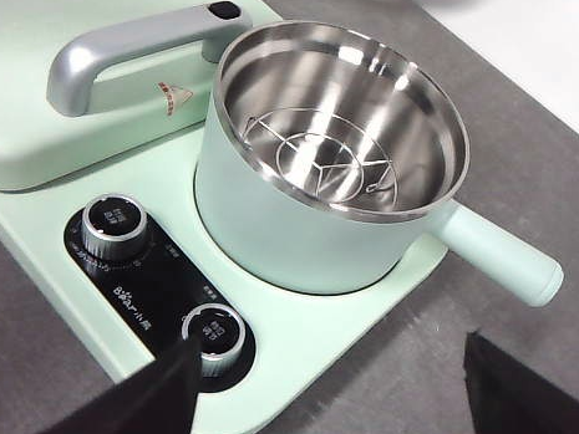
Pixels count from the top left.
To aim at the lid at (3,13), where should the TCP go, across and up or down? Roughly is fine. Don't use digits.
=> Left by twenty-one centimetres, up by seven centimetres.
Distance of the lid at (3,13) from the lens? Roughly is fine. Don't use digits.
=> Thirty-five centimetres.
